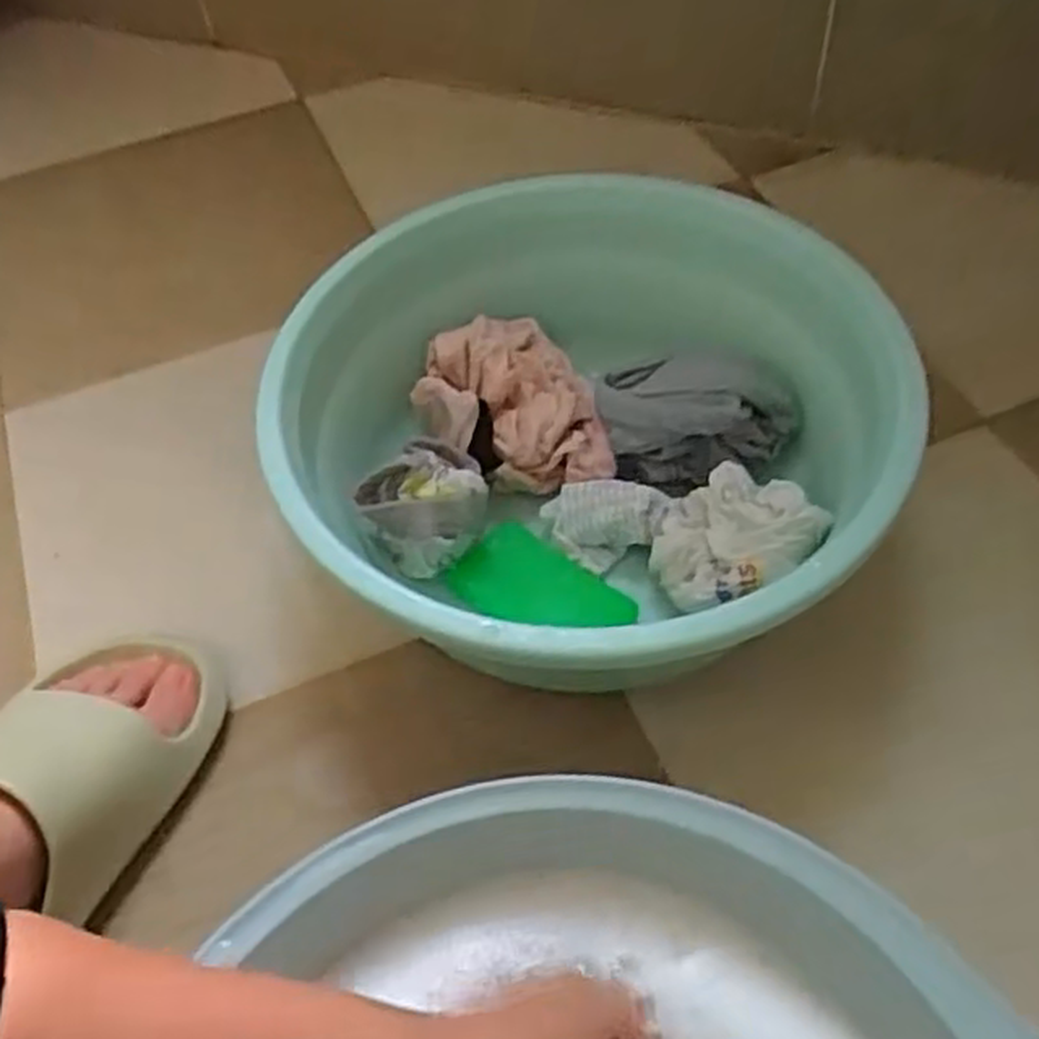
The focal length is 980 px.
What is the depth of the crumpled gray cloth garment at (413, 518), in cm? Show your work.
Edges: (376, 547), (477, 464)
Actual size ≈ 7.5 cm
Apparent size = sqrt((477 - 376)^2 + (547 - 464)^2) = 131 px
Distance = focal length * actual size / apparent size = 980 * 7.5 / 131 = 56.1 cm
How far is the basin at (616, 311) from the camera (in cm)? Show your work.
Edges: (254, 430), (928, 430)
Actual size ≈ 38.1 cm
Apparent size = 928 - 254 = 674 px
Distance = focal length * actual size / apparent size = 980 * 38.1 / 674 = 55.4 cm
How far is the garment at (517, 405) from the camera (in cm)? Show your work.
Edges: (413, 405), (595, 405)
Actual size ≈ 11.3 cm
Apparent size = 595 - 413 = 182 px
Distance = focal length * actual size / apparent size = 980 * 11.3 / 182 = 60.8 cm
